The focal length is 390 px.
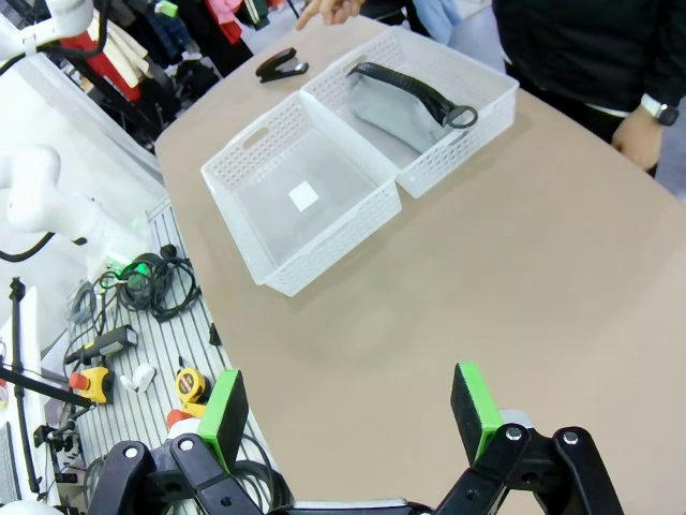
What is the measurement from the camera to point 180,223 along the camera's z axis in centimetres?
69.9

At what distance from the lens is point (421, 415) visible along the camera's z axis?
1.279ft

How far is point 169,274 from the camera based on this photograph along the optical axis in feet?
2.781

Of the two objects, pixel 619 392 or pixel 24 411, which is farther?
pixel 24 411

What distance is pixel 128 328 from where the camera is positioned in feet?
2.620

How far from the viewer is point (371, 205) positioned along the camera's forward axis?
1.518 feet

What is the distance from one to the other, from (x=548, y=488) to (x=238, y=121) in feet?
2.730

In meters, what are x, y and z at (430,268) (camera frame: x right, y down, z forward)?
(0.104, 0.003, 0.461)

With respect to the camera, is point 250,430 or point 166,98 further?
point 166,98

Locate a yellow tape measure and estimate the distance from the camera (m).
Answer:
[191, 383], 0.645 m

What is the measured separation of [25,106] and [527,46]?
6.163 feet

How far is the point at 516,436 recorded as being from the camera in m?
0.092

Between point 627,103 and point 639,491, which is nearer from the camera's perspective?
point 639,491

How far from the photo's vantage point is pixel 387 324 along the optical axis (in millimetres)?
452

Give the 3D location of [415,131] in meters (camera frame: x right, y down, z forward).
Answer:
(0.102, -0.192, 0.529)

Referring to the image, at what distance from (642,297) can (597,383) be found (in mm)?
111

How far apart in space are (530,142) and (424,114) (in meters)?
0.153

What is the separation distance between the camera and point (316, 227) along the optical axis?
55.4 cm
